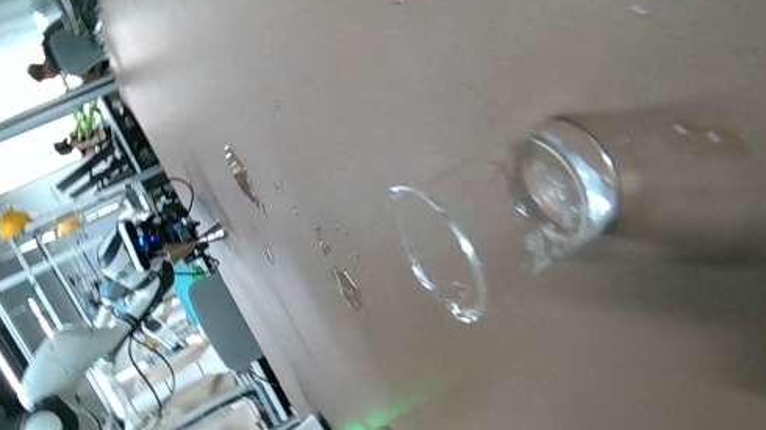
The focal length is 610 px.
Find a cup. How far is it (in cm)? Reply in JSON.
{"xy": [491, 222], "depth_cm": 18.0}
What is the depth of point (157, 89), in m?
1.076
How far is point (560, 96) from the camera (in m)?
0.199
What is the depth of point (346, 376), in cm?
80.5
